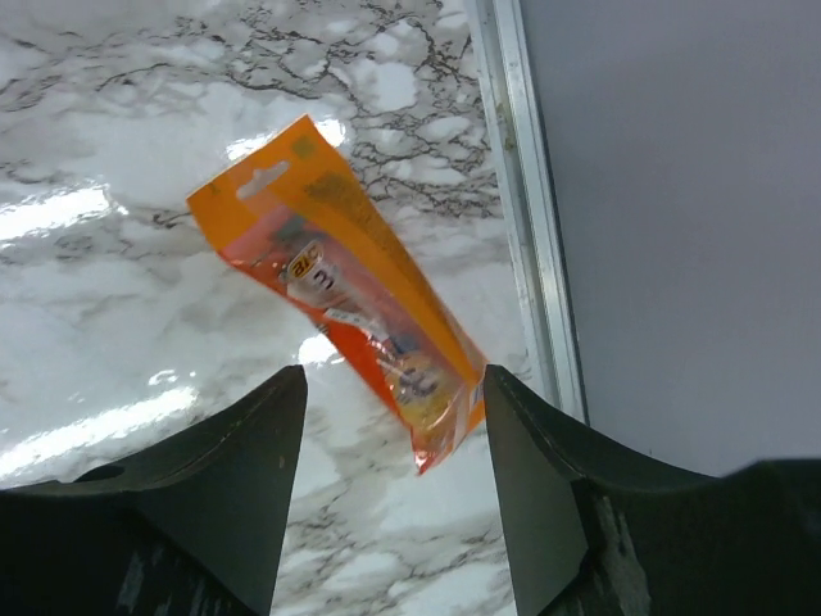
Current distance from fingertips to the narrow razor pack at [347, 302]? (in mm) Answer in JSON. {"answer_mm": 77}
